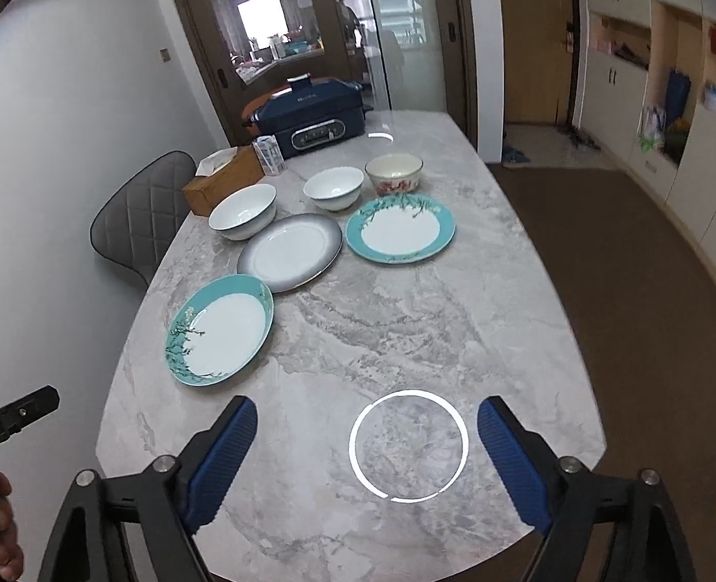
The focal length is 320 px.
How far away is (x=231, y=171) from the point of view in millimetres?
714

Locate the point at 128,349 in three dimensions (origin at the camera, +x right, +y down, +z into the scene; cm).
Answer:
(-45.9, 10.6, 50.1)

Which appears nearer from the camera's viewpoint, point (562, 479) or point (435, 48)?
point (562, 479)

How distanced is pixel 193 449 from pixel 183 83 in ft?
6.689

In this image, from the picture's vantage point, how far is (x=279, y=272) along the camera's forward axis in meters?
0.525

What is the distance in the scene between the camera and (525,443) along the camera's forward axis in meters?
0.075

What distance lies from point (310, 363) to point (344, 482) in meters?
0.163

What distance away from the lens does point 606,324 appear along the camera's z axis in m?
1.068

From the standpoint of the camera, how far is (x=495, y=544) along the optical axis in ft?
0.717

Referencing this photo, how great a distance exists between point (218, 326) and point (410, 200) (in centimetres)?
41.1

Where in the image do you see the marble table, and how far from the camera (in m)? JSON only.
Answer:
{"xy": [417, 328], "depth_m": 0.408}

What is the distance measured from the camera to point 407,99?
1.790m

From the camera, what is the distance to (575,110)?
2.227 meters

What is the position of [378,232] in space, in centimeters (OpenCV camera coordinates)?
(3.6, -10.2, 54.6)

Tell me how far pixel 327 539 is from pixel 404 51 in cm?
218.2

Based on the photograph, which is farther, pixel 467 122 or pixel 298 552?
pixel 467 122

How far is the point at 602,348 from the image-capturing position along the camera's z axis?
3.311ft

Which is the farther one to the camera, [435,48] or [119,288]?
[435,48]
